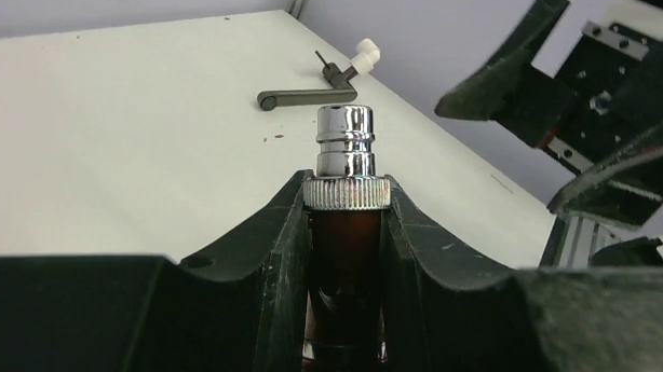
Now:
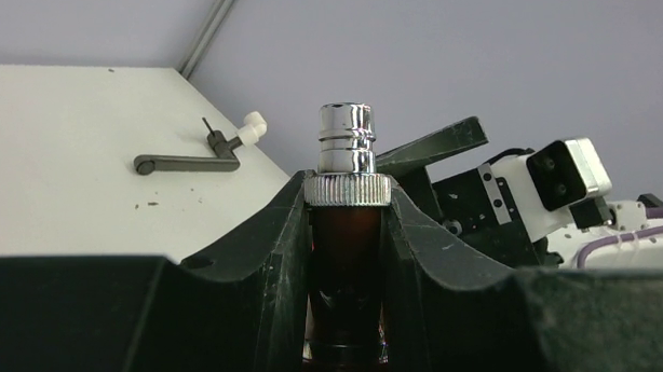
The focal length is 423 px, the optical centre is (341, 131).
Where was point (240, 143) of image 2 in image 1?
[355, 73]
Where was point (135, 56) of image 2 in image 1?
[245, 2]
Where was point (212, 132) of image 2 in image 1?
[326, 64]
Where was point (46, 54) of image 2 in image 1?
[170, 10]
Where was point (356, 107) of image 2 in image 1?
moved
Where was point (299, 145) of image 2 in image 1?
[415, 68]
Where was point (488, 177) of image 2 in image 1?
moved
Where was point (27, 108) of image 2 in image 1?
[161, 60]
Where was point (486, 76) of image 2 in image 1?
out of view
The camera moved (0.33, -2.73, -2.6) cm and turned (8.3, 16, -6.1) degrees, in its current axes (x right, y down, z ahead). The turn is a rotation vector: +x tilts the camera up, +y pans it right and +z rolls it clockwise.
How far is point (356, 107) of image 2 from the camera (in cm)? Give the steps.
Match in image 1: it moved, so can't triangulate
Depth ≈ 11.5 cm
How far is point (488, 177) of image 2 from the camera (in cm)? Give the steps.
Match in image 1: it moved, so can't triangulate
Depth ≈ 30.3 cm
